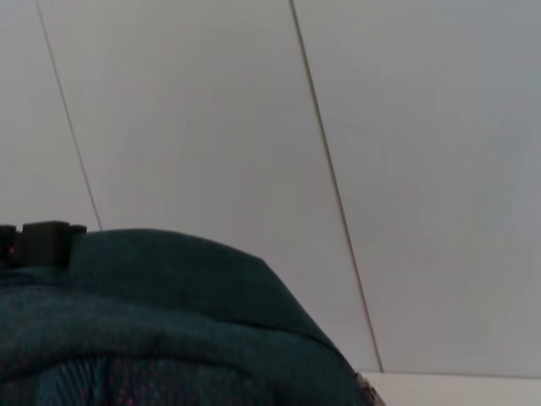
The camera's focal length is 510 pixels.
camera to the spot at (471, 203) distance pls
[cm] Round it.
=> About 42 centimetres.
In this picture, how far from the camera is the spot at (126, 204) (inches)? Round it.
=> The camera is 27 inches from the spot at (126, 204).
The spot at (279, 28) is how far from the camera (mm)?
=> Maybe 504 millimetres.
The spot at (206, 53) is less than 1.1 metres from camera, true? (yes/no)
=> yes
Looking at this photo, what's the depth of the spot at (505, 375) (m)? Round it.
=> Somewhere near 0.43 metres.
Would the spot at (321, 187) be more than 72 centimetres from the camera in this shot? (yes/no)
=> no
